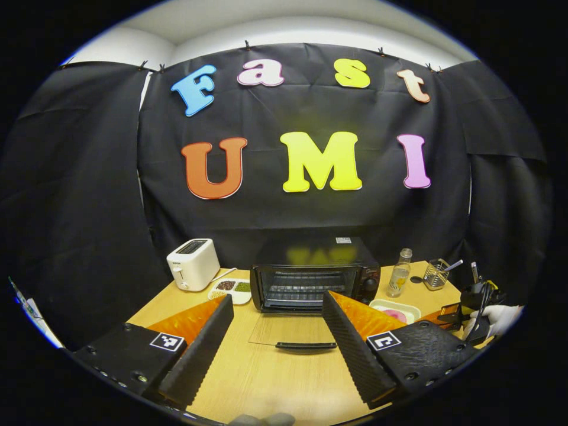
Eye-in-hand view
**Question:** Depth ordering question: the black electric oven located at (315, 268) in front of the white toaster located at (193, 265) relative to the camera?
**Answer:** yes

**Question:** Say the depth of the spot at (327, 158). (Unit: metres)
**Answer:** 0.705 m

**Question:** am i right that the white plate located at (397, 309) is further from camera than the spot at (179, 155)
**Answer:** no

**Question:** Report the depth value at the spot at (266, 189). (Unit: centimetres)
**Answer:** 73.6 cm

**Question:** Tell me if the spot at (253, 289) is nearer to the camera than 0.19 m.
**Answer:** no

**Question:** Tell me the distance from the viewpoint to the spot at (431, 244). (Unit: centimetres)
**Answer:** 71.4 cm

